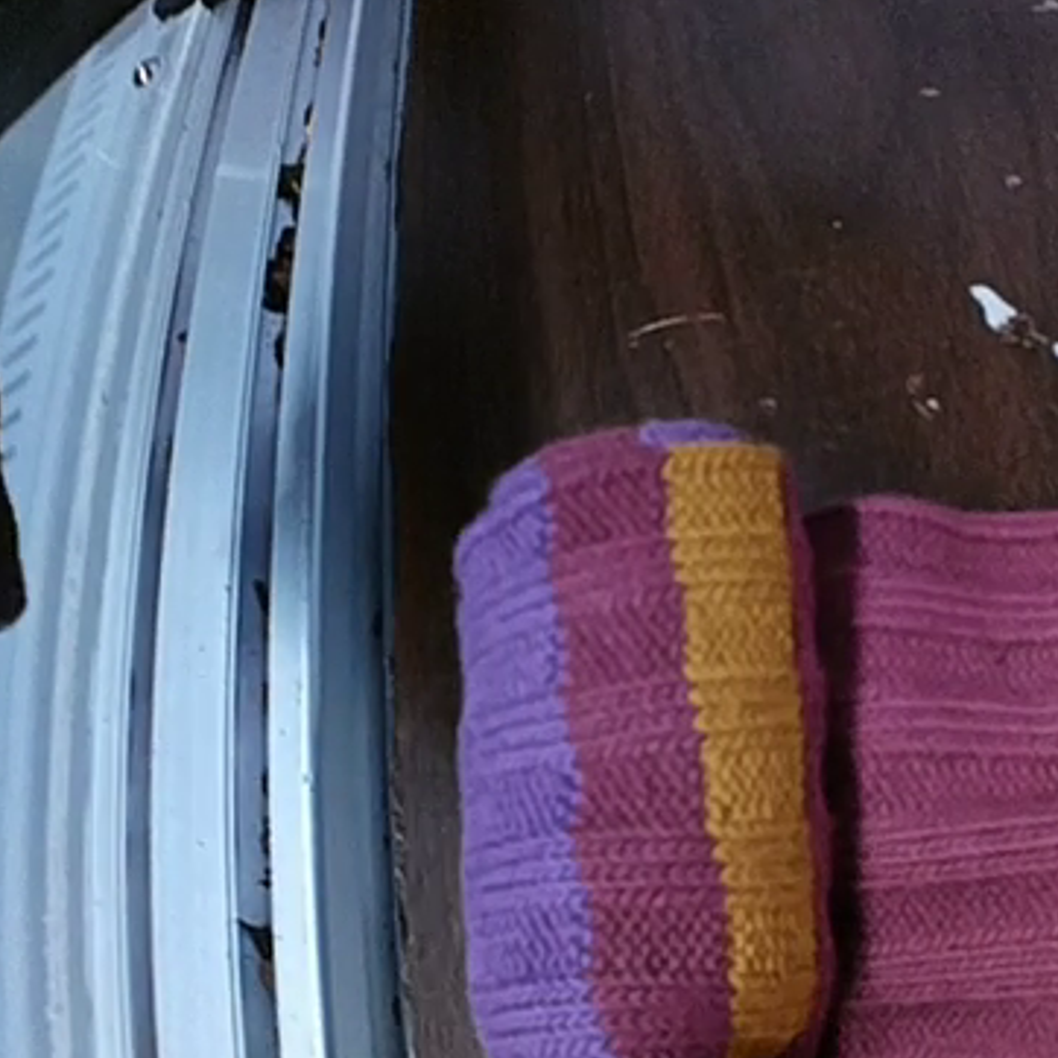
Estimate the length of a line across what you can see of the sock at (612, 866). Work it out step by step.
Actual span ≈ 3.1 cm
Edge pixels: (466, 871), (825, 859)
Span in pixels = sqrt((825 - 466)^2 + (871 - 859)^2) = 359 px
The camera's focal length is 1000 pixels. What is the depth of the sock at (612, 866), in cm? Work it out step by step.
Distance = focal length * actual span / span in pixels = 1000 * 3.1 / 359 = 8.6 cm
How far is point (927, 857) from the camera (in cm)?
8.7
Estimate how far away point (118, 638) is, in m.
0.17
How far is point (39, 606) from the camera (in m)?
0.18
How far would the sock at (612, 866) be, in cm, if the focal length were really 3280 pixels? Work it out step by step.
Distance = focal length * actual span / span in pixels = 3280 * 3.1 / 359 = 28.3 cm
